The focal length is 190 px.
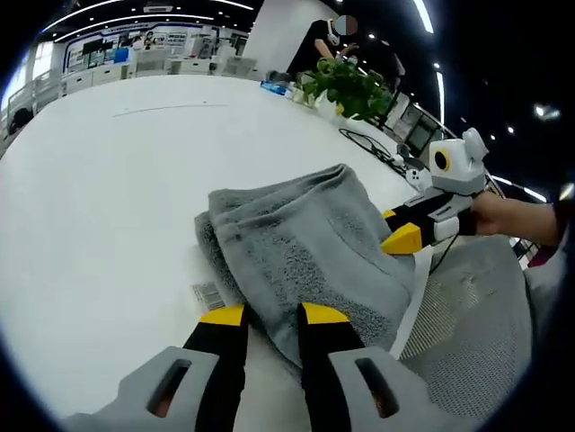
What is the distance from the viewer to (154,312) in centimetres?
9.8

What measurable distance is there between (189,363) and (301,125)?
547 millimetres

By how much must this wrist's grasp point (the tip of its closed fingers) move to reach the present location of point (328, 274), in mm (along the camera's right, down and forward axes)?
(35, -13, 1)

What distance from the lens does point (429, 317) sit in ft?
0.56

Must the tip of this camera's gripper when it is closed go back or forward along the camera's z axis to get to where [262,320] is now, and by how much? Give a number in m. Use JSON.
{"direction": "back", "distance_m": 0.022}

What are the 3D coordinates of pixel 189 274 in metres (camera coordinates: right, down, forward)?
(-0.070, 0.042, 0.128)

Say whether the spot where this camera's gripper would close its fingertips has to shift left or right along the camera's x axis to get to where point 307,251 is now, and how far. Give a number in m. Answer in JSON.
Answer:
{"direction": "right", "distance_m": 0.021}

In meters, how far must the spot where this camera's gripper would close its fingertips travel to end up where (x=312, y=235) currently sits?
0.05

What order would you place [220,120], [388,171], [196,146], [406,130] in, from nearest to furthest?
[196,146]
[220,120]
[388,171]
[406,130]

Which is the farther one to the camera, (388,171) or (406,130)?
(406,130)

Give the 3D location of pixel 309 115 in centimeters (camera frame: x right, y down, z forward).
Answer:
(10.4, -38.5, 63.2)

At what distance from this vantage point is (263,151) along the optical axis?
0.29 metres

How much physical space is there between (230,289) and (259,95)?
72.1 cm

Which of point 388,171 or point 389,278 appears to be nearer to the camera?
point 389,278

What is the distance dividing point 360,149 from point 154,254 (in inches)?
24.37

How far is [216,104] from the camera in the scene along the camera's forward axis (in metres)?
0.40

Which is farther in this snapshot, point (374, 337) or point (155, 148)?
point (155, 148)

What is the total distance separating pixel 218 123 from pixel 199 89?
1.080ft

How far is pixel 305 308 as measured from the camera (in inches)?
3.89

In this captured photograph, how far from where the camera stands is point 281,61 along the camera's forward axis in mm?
2096

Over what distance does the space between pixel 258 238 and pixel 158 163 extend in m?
0.17

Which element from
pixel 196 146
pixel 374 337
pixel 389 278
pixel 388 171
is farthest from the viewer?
pixel 388 171

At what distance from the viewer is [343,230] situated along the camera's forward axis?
15.3 centimetres

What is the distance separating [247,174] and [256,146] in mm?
90

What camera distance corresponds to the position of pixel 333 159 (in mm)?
387

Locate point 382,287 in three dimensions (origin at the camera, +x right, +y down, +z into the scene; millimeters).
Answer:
(74, 50, 119)

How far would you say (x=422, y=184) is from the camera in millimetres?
528
